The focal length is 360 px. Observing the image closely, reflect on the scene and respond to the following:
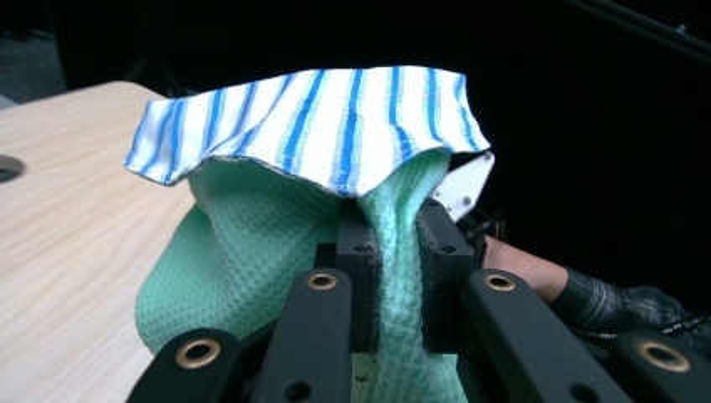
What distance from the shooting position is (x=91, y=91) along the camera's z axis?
0.49m

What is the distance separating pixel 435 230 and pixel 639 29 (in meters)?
0.69

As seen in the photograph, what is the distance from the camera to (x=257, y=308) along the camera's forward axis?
9.7 centimetres

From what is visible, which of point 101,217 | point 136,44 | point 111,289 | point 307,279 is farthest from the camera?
point 136,44

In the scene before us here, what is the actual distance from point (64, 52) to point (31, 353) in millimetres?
1312

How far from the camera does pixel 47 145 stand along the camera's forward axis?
1.287 ft

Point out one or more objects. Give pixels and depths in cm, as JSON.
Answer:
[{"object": "green cloth", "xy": [252, 244], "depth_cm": 10.1}, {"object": "striped cloth", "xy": [336, 118], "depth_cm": 9.6}]

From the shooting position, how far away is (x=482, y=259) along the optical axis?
351 mm

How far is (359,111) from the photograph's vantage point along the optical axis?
0.318 ft

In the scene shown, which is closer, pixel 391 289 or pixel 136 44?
pixel 391 289

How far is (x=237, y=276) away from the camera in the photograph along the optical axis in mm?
99

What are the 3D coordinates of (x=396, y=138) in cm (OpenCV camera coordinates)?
(1.1, -1.5, 9.0)

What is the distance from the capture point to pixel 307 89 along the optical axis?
101 mm

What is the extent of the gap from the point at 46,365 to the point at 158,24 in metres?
0.97

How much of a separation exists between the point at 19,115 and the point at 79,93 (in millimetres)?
85

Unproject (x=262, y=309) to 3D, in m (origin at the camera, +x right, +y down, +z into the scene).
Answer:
(-0.024, 0.029, 0.097)

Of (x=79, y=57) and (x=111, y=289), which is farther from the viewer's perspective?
(x=79, y=57)

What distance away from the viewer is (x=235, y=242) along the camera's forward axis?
4.00 inches
